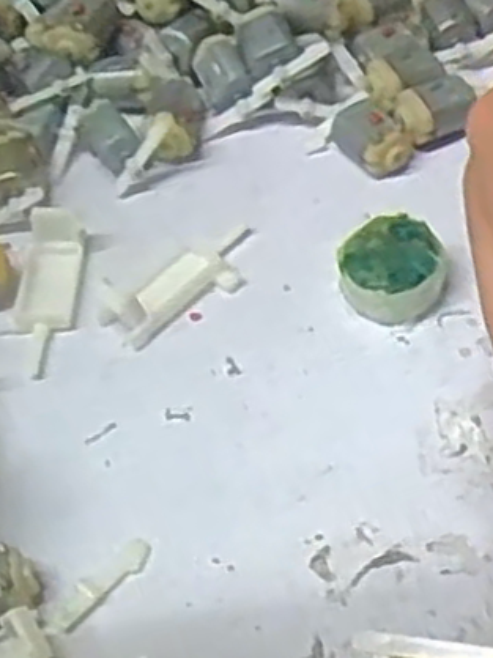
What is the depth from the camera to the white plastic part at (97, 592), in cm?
28.5
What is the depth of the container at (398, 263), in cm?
33.9
